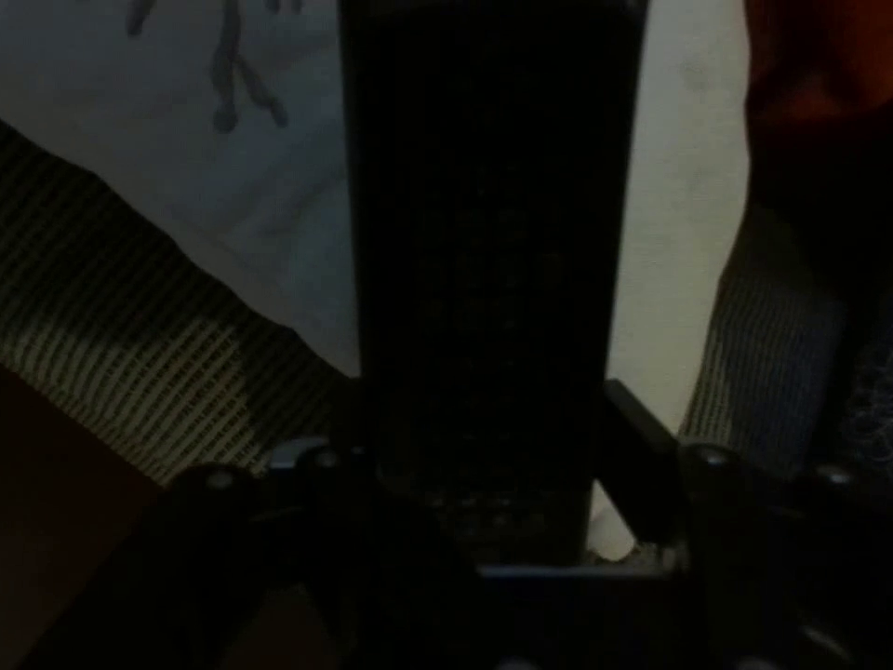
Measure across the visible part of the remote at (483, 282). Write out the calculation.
Real span ≈ 4.8 cm
Edge pixels: (358, 282), (614, 282)
Span in pixels = 614 − 358 = 256 px
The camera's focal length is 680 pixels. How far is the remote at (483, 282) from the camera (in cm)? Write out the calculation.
Distance from the camera = focal length × real span ÷ span in pixels = 680 × 4.8 ÷ 256 = 12.8 cm
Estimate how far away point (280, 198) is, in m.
0.170
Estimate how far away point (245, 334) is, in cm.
23.5
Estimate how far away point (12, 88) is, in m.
0.165
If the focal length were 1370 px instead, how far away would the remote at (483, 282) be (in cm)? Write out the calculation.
Distance from the camera = focal length × real span ÷ span in pixels = 1370 × 4.8 ÷ 256 = 25.7 cm
